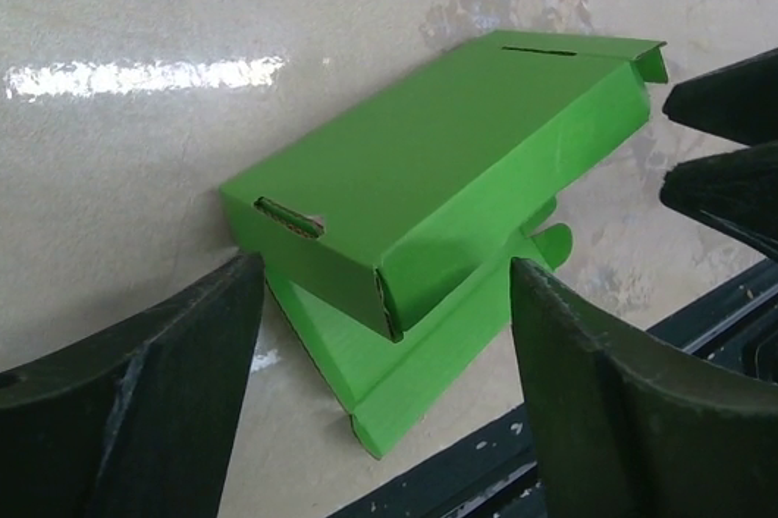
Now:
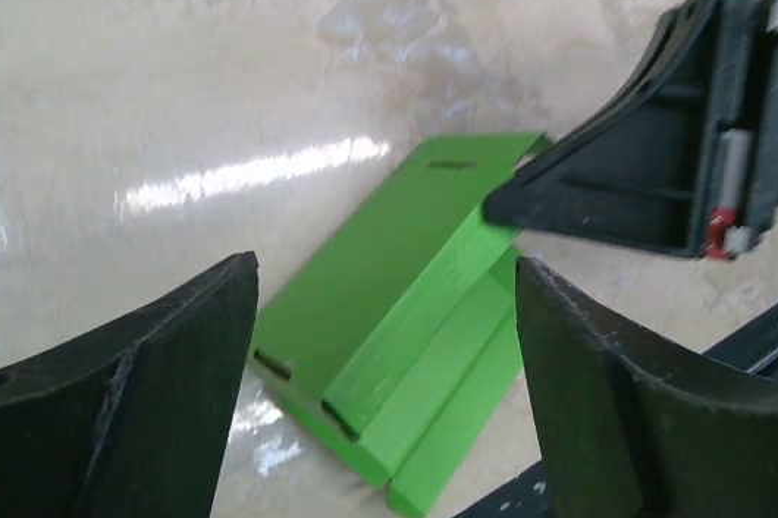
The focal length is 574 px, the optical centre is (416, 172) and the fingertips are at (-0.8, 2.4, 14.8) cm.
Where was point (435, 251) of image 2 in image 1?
[528, 132]
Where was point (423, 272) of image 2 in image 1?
[514, 150]
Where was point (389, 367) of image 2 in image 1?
[464, 251]
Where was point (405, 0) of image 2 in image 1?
out of view
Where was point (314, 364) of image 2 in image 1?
[358, 224]
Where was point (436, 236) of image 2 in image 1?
[526, 118]
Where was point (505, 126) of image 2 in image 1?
[547, 20]
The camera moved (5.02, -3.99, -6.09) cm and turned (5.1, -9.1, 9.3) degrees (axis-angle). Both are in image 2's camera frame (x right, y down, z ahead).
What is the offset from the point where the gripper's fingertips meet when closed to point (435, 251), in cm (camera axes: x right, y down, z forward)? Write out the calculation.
In image 1: (528, 132)
Lens distortion: small
Corrected for the turn = (528, 132) rotated by (-5.1, 9.1, -9.3) degrees = (621, 157)
Shift in x = 621 - 435 = 186 px
Pixels from centre = 621 - 416 = 205 px
Depth = (focal length × move right - pixels from centre × move ahead) / shift = (574 × 5.02 - 205 × (-6.09)) / 186 = (2881.48 - (-1248.45)) / 186 = 4129.93 / 186 = 22.2 cm
Right of the camera = (x - centre x) × depth / focal length = (435 - 416) × 22.2 / 574 = 0.7 cm
Down from the camera = (y - centre y) × depth / focal length = (251 - 172) × 22.2 / 574 = 3.1 cm
Offset = (right, down, depth) - fingertips = (0.7, 3.1, 22.2) - (-0.8, 2.4, 14.8) = (1.5, 0.7, 7.4) cm
If I closed now, would that point be between the fingertips? no
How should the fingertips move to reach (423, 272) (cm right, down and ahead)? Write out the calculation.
In image 1: (514, 150)
Lens distortion: small
Corrected for the turn = (514, 150) rotated by (-5.1, 9.1, -9.3) degrees = (610, 177)
Shift in x = 610 - 423 = 187 px
Pixels from centre = 610 - 416 = 194 px
Depth = (focal length × move right - pixels from centre × move ahead) / shift = (574 × 5.02 - 194 × (-6.09)) / 187 = (2881.48 - (-1181.46)) / 187 = 4062.94 / 187 = 21.7 cm
Right of the camera = (x - centre x) × depth / focal length = (423 - 416) × 21.7 / 574 = 0.3 cm
Down from the camera = (y - centre y) × depth / focal length = (272 - 172) × 21.7 / 574 = 3.8 cm
Offset = (right, down, depth) - fingertips = (0.3, 3.8, 21.7) - (-0.8, 2.4, 14.8) = (1.1, 1.4, 6.9) cm
If I closed now, would that point be between the fingertips? no
